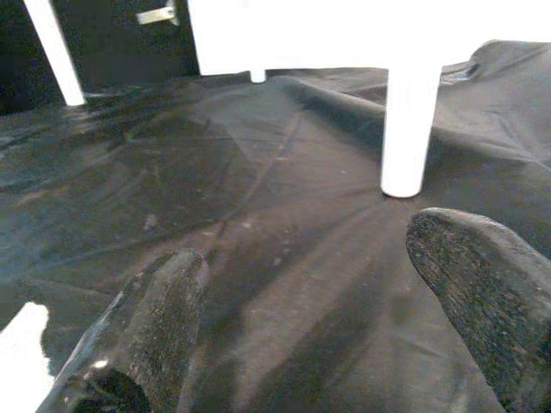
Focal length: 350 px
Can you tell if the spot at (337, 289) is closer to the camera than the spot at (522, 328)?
Nope.
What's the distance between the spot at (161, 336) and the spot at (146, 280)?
13 mm.
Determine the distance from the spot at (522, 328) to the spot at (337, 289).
131 mm.
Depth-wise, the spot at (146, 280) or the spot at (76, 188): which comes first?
The spot at (146, 280).
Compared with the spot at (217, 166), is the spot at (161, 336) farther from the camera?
Nope.
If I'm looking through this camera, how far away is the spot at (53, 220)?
270 mm.
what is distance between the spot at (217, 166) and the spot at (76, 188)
130 mm.
